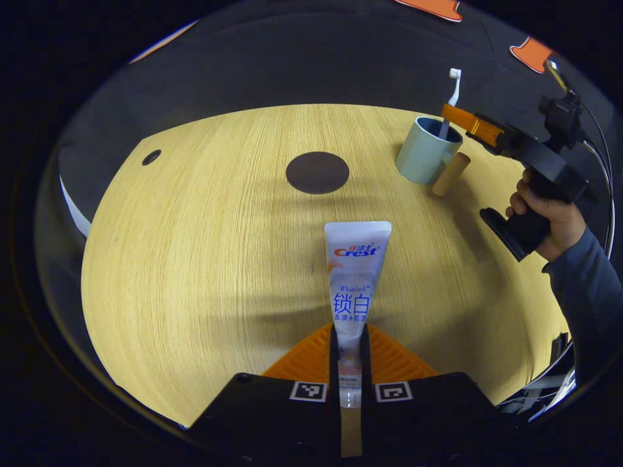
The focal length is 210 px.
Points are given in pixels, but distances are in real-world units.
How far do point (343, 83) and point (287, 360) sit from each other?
60.3 centimetres

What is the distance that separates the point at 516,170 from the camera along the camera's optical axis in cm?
34.1

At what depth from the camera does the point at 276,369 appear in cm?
8.4

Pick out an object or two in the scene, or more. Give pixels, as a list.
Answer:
- pale blue cup (426, 152)
- short tan cylinder (450, 174)
- dark round coaster (318, 172)
- wooden table (193, 259)
- white toothbrush (453, 100)
- white toothpaste tube (356, 266)

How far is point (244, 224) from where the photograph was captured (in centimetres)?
27.5

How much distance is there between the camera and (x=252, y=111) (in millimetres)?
447

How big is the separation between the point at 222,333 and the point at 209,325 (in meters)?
0.02

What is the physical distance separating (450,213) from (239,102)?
589 mm

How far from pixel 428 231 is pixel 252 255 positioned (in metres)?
0.24

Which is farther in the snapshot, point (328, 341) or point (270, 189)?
point (270, 189)

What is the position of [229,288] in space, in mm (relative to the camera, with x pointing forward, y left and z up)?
(234, 103, -74)

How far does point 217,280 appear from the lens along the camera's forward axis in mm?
239

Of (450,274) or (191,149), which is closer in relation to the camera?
(450,274)

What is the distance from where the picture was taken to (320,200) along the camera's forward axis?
0.951ft

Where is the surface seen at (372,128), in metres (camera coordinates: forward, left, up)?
(0.390, -0.124, 0.266)

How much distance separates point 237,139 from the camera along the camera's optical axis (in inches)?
15.03

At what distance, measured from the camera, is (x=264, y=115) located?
432 millimetres

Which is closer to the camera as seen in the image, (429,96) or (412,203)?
(412,203)
